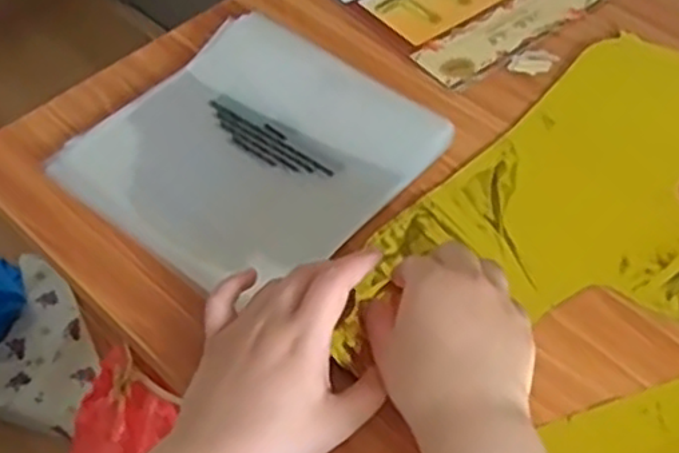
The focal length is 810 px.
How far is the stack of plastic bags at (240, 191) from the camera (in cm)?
58.4
